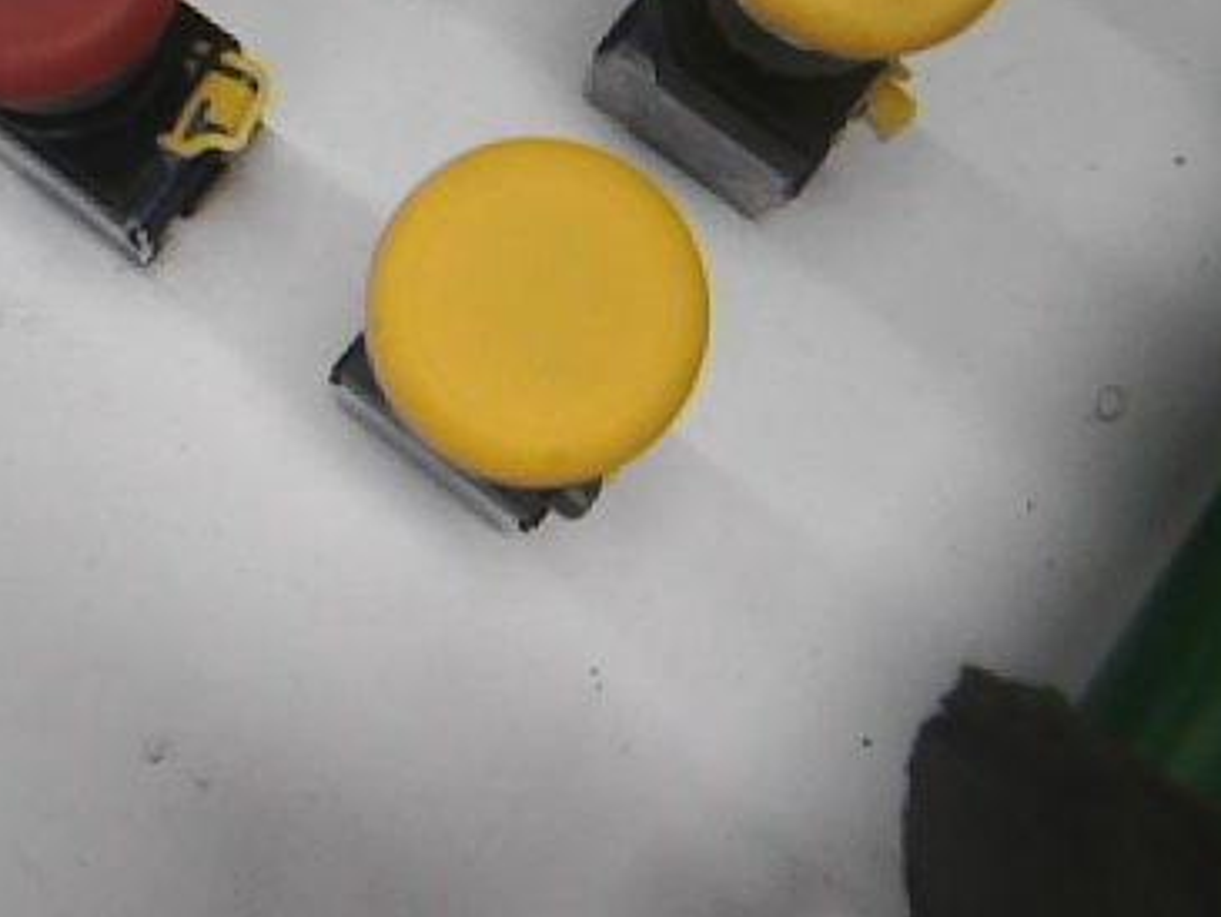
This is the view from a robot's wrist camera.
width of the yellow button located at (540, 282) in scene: 37 mm
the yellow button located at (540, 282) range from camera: 178 mm
